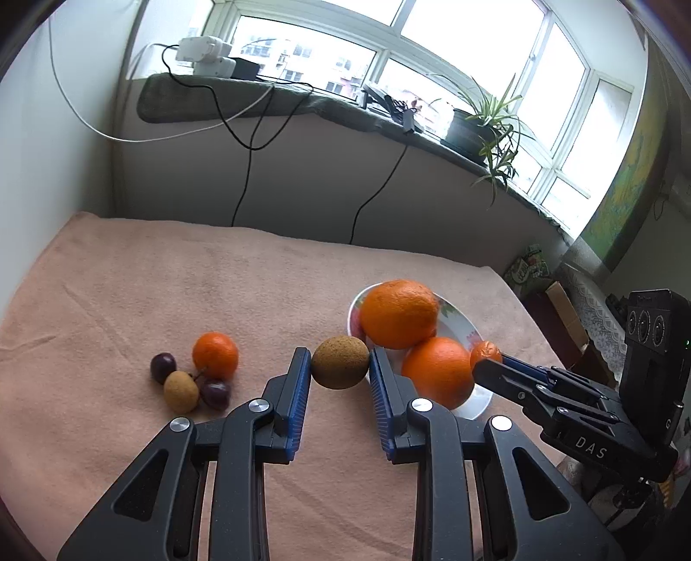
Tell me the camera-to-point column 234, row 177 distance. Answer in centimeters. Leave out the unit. 39.8
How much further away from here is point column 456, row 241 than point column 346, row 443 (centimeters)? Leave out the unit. 48.4
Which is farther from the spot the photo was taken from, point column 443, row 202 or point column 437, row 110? point column 437, row 110
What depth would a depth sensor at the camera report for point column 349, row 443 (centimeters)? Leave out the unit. 17.9
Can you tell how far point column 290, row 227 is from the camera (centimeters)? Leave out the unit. 49.4
